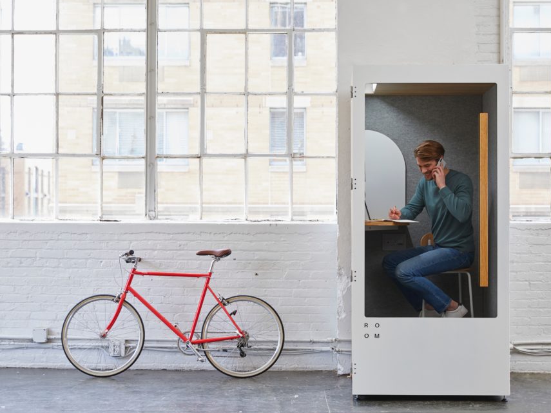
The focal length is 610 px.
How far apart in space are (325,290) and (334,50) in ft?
6.37

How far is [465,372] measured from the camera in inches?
161

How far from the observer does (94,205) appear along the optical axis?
4970 millimetres

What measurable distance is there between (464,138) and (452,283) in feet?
3.37

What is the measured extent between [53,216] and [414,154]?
294 centimetres

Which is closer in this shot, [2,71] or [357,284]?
[357,284]

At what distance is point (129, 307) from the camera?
4594 millimetres

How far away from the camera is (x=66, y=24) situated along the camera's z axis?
5003 mm

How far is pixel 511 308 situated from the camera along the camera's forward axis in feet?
15.8

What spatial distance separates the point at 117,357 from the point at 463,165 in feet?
9.82

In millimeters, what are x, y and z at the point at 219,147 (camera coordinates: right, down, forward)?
(-461, -487, 4959)

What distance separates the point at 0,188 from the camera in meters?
5.00

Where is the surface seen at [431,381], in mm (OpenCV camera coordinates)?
(1044, 1175, 4096)

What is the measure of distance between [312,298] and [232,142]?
1.42m

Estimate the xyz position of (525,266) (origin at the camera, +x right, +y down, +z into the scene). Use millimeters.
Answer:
(1958, 469, 4808)

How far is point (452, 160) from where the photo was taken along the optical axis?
4.31m

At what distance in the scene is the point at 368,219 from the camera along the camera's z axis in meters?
4.35

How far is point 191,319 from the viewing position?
4803 mm

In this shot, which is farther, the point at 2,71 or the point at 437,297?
the point at 2,71

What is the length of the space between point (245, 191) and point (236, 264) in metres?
0.61

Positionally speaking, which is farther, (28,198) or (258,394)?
(28,198)
